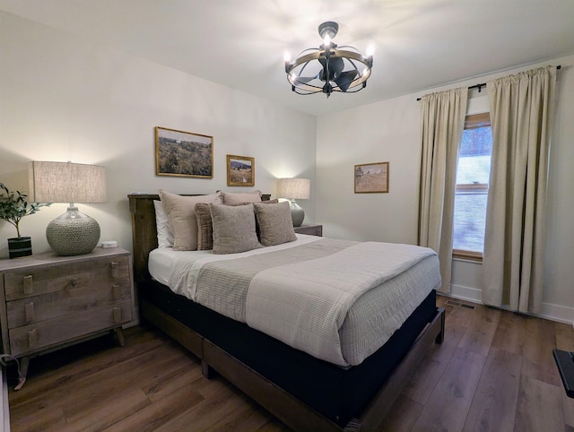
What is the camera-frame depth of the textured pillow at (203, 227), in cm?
221.5
